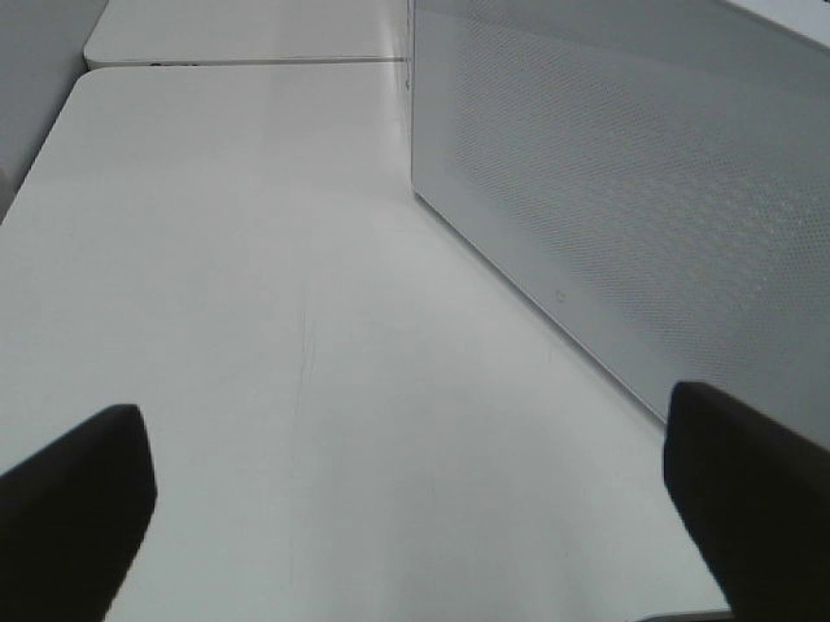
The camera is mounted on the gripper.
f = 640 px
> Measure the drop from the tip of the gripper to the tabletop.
0.242 m
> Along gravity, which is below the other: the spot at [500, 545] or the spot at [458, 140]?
The spot at [500, 545]
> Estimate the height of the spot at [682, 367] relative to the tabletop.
0.057 m
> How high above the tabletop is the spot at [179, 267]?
0.000 m
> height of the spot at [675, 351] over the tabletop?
0.064 m
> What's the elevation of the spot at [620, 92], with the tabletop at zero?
0.183 m
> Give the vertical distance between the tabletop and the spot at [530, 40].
0.181 m
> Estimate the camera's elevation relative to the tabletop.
0.354 m
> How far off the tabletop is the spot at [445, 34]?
0.155 m
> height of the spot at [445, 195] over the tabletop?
0.030 m
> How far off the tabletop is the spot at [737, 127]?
0.197 m
